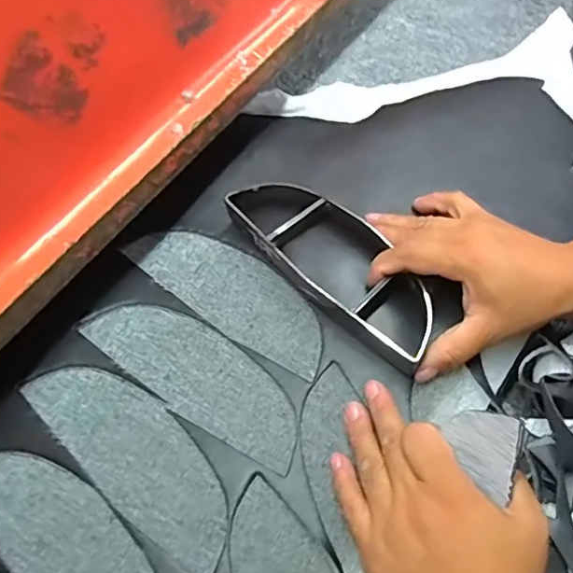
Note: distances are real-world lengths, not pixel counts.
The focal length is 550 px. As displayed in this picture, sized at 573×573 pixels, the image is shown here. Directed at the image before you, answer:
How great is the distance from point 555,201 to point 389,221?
0.478 ft

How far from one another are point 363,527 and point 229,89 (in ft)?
1.05

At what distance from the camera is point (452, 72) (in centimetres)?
49.5

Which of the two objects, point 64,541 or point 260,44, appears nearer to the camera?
point 64,541

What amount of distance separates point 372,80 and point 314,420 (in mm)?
320

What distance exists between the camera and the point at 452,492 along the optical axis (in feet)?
0.94

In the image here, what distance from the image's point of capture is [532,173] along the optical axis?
1.451ft

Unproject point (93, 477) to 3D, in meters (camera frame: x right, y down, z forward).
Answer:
(-0.121, 0.123, 0.369)

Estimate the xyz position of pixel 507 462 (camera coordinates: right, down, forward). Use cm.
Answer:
(12.3, 9.8, 28.8)

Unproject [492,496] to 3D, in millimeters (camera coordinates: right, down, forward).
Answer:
(119, 121, 300)

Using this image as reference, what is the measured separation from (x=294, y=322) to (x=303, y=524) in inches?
5.40

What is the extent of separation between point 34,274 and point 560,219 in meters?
0.38

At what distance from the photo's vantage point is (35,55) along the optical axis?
1.043ft

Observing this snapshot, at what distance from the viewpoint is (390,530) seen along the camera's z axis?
30.1 cm

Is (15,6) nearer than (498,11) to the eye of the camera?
Yes

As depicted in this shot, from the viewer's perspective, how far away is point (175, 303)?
0.42 metres

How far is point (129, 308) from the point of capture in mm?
424

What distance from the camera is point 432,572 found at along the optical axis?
27.7cm

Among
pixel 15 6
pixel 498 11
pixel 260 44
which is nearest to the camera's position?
pixel 15 6

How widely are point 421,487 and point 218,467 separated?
0.14 meters

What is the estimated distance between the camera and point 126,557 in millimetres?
344

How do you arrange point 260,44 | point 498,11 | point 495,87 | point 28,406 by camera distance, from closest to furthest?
point 28,406
point 260,44
point 495,87
point 498,11

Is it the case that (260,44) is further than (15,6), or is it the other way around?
(260,44)
